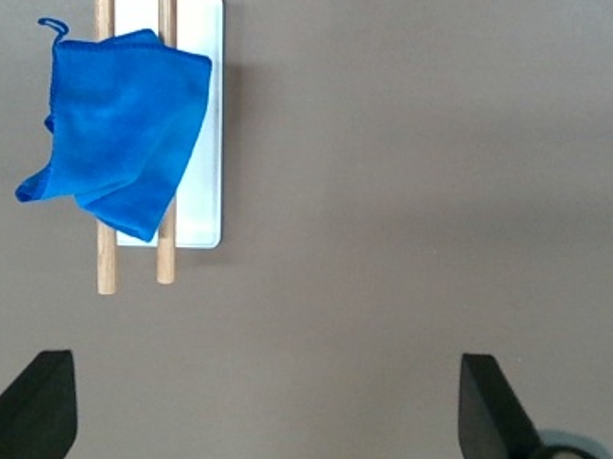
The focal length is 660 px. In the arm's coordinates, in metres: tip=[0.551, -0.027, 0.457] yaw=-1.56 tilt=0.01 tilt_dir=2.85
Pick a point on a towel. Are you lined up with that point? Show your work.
Towel: pixel (128, 96)
Spot straight below the gripper: (299, 165)
Gap right in the picture ≈ -0.116 m
Gap up in the picture ≈ 0.071 m
Picture right, in the arm's axes = (cos(yaw), sin(yaw)) = (cos(-1.56), sin(-1.56)) = (0.011, -1.000)
Picture up, in the arm's axes = (-sin(yaw), cos(yaw)) = (1.000, 0.011)
Move = gap right * picture right + gap up * picture up = -0.116 * (0.011, -1.000) + 0.071 * (1.000, 0.011) = (0.070, 0.117) m
Goal = tip + move = (0.551, -0.027) + (0.070, 0.117) = (0.621, 0.090) m
Length of the move = sqrt(0.070^2 + 0.117^2) = 0.136 m
Lined up (within 0.02 m)? 0.136 >= 0.02, so no
